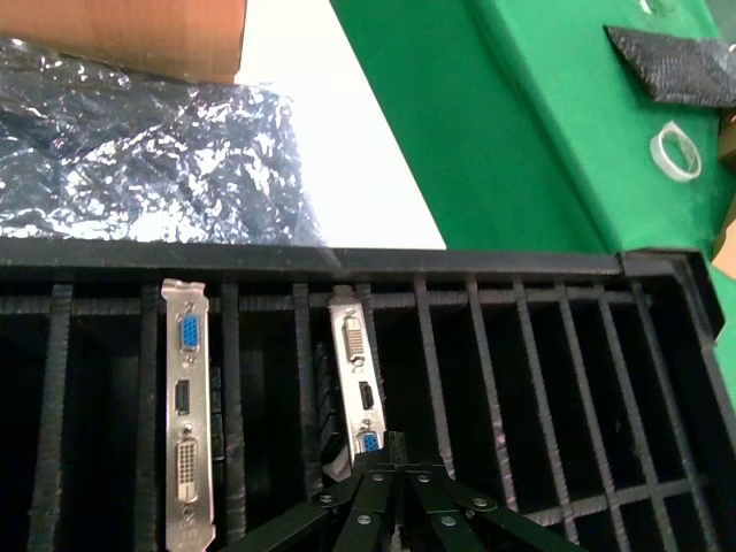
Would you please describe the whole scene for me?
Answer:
A black container divided into narrow slots fills the lower part of the view, with two cards standing in it and a dark gripper reaching in from the bottom. Behind it are a shiny, crinkled plastic sheet or bag, part of a brown cardboard box and a white surface. To the right, a green covering holds a whitish ring and a dark, textured piece of material.
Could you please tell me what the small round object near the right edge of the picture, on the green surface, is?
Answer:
It appears to be a whitish ring, like a roll of clear tape.
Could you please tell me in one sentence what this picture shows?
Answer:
A robot gripper is positioned over a black slotted container holding two computer cards with metal brackets, next to a green surface.
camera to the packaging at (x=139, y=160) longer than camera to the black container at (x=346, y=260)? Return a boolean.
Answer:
true
